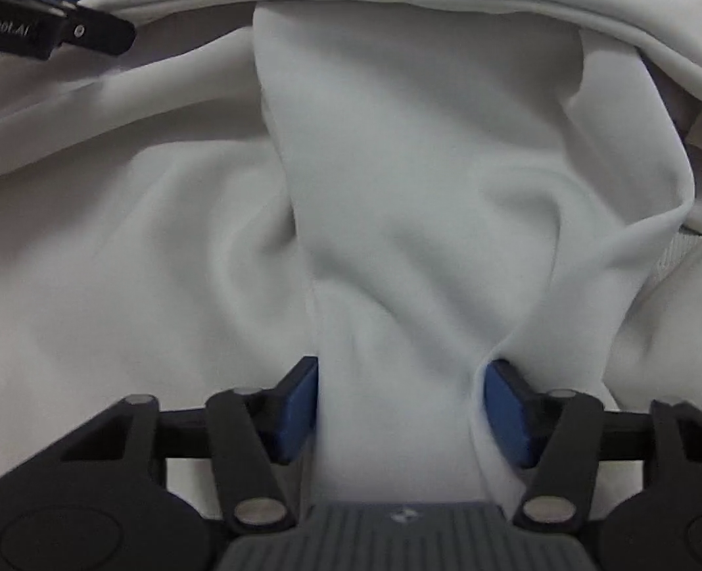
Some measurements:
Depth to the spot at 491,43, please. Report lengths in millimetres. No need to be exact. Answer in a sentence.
Along the camera's viewing axis, the spot at 491,43 is 131 millimeters out.
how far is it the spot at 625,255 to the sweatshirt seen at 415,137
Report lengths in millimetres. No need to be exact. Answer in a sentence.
The distance separating the spot at 625,255 and the sweatshirt seen at 415,137 is roughly 70 millimeters.
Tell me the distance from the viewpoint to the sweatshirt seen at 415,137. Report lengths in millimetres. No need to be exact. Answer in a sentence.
The distance between the lens and the sweatshirt seen at 415,137 is 143 millimeters.
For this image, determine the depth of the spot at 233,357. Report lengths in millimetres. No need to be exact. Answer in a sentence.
The spot at 233,357 lies at roughly 153 millimeters from the camera.
